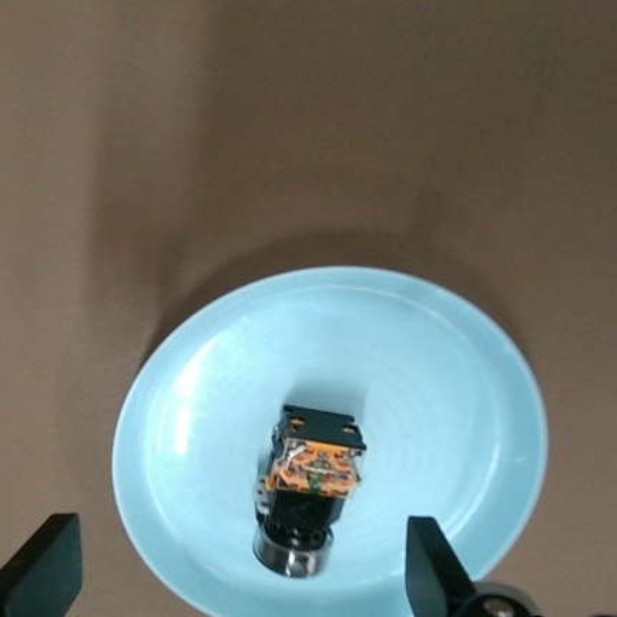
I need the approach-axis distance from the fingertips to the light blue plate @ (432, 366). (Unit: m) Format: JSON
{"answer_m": 0.071}
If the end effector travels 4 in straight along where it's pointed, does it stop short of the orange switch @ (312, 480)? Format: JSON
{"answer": false}
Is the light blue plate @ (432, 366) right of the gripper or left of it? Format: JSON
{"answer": "right"}
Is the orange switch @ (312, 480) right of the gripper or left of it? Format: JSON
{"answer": "right"}
